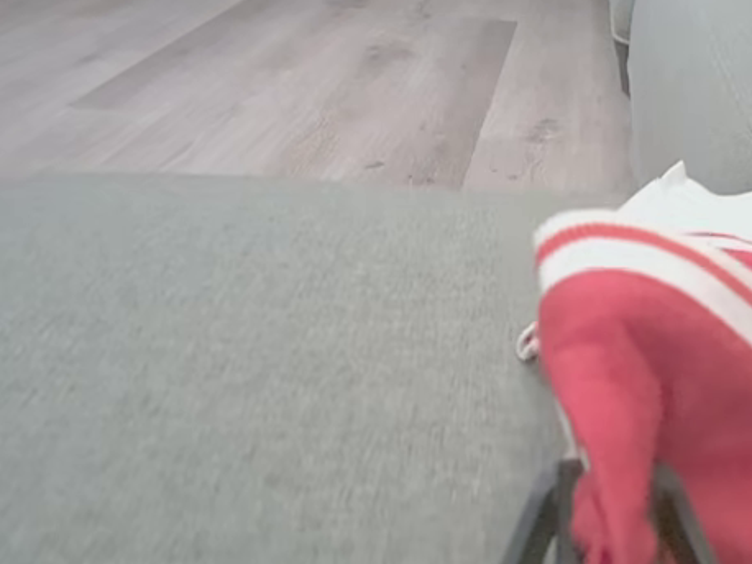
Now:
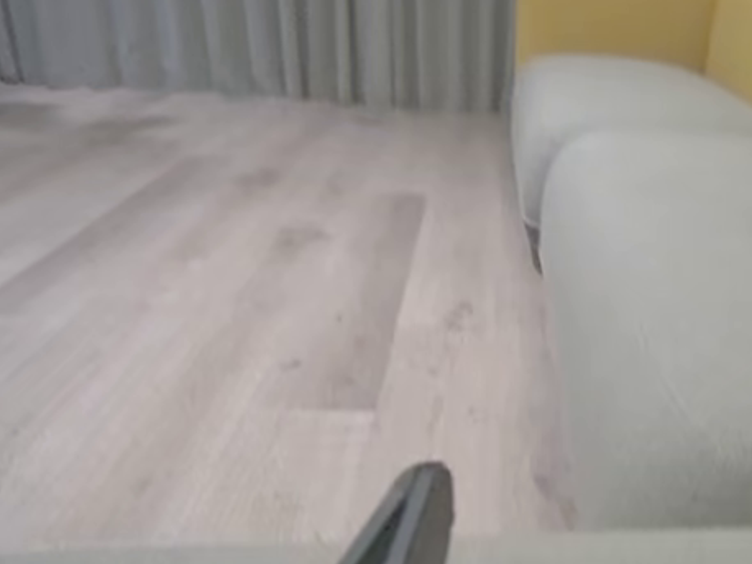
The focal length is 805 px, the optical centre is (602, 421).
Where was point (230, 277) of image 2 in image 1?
[318, 86]
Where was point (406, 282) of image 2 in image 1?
[491, 98]
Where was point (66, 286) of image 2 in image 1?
[162, 86]
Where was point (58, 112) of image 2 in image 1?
out of view
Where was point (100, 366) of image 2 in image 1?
[194, 155]
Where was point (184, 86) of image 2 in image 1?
out of view
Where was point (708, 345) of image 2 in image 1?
out of view
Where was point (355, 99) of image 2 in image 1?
out of view
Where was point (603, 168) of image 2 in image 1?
out of view
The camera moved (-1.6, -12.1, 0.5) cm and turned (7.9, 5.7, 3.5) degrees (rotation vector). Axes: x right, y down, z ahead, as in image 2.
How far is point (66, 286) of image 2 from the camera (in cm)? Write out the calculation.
Match in image 1: (162, 86)
Lens distortion: too large to triangulate
Estimated depth ≈ 147.2 cm
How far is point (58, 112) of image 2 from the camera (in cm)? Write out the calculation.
Match in image 1: out of view, so can't triangulate
Estimated depth ≈ 269.0 cm
